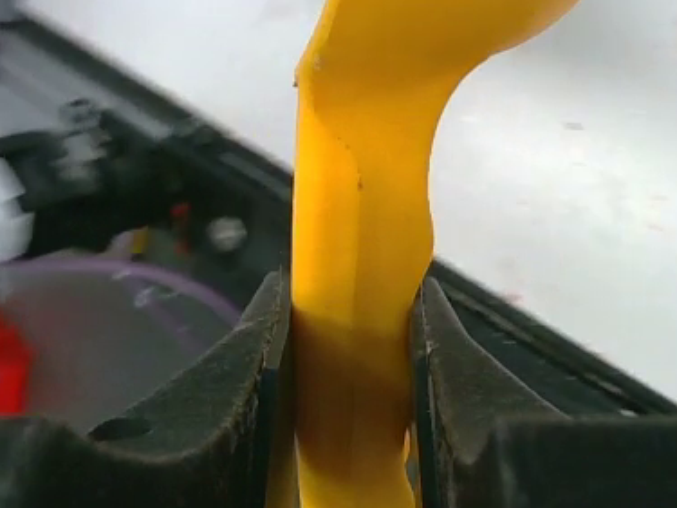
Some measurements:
- In terms of depth, which comes first from the camera: point [556, 308] or point [197, 328]?
= point [556, 308]
- how far is it point [148, 281] to point [351, 413]
Answer in centimeters. Number only.
= 55.3
- Camera-to-point [148, 281] range, in centimeters? Number only.
= 65.4
- Of point [473, 423] and point [176, 329], which sits deeper in the scene?
= point [176, 329]
